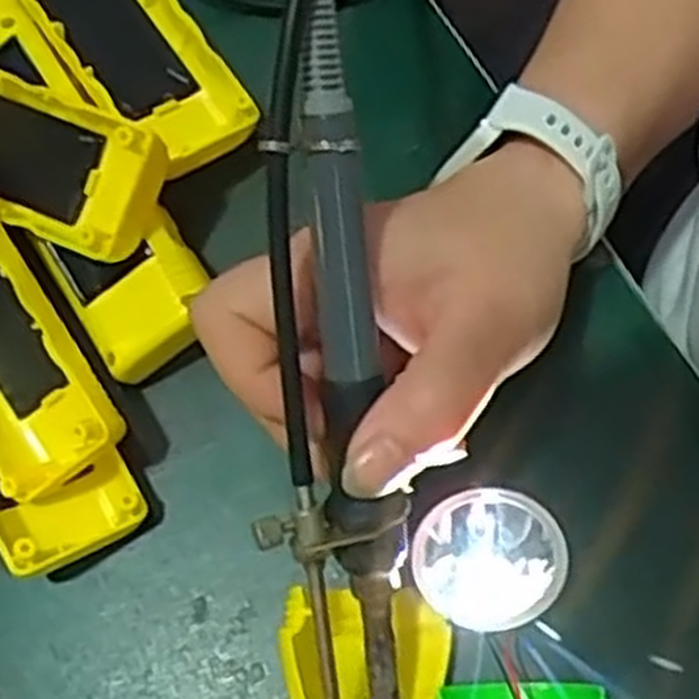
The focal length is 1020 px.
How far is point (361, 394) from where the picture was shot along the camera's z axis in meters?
0.256

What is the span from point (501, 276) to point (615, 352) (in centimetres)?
7.6

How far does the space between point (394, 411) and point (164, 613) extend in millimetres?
118

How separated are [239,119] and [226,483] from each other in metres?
0.119

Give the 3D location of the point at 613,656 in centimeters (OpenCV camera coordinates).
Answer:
(8.1, 9.5, 30.6)

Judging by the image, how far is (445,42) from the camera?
1.241ft

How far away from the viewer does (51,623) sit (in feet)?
1.061

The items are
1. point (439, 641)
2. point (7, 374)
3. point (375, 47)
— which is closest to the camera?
point (439, 641)

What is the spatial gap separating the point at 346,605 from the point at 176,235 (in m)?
0.129

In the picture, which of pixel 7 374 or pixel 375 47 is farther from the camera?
pixel 375 47

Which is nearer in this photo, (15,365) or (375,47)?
(15,365)

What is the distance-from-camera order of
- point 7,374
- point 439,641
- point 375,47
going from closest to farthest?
point 439,641
point 7,374
point 375,47

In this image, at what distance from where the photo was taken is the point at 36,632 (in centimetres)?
32.3

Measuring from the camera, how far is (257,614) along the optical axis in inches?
12.56

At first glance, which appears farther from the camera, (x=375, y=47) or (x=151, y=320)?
(x=375, y=47)

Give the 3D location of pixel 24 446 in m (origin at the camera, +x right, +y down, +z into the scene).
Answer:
(-0.100, 0.030, 0.328)

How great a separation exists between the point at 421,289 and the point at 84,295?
121 millimetres

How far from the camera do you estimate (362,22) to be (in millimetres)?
377

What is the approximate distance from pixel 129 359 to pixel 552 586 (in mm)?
148

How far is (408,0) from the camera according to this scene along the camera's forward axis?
380 millimetres

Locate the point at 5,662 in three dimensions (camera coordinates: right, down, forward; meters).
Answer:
(-0.104, 0.096, 0.322)

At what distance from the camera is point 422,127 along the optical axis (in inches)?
14.43

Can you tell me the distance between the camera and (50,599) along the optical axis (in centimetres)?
32.6
